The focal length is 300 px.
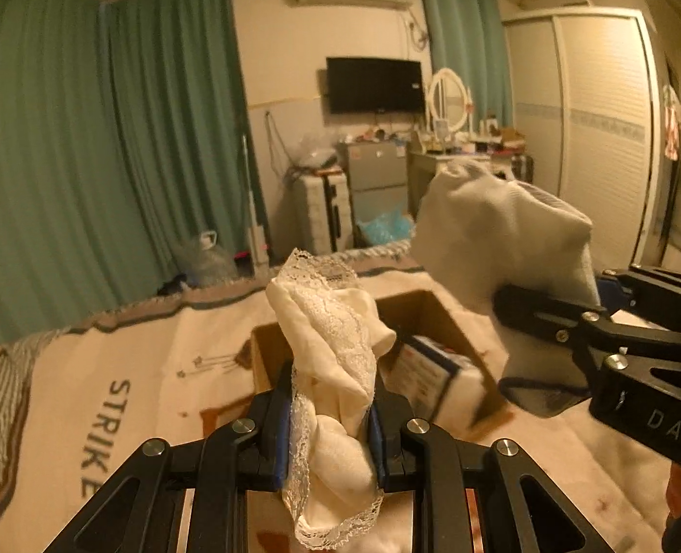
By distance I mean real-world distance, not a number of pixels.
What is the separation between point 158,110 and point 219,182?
2.317 ft

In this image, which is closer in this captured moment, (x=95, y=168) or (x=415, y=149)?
(x=95, y=168)

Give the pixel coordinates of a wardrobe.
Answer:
[596,130]

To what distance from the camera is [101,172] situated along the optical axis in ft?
3.89

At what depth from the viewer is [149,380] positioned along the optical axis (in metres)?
0.36

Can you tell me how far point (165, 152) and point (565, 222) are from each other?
2.13 meters

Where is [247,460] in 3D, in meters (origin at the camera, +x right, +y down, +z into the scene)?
(-0.024, 0.049, 0.065)

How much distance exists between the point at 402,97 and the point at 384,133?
397 mm

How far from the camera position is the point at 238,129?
175.1 centimetres

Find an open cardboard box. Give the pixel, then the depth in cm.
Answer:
[432,308], 33.7 cm

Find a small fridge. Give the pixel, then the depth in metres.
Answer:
[373, 177], 1.742 metres

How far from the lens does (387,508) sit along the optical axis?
222mm

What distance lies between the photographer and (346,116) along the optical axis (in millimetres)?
1833

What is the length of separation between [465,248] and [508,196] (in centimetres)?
3.0

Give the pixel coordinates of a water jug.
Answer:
(207, 259)

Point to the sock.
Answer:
(499, 240)

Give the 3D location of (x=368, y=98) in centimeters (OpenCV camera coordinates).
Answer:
(20.0, -122.4, 177.9)

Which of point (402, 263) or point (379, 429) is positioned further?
point (402, 263)

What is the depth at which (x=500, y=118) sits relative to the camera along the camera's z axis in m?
2.04

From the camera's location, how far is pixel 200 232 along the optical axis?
1.93 meters

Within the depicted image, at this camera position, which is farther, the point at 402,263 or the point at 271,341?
the point at 402,263

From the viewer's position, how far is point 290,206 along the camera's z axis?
2032mm

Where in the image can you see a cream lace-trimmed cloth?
[331, 347]
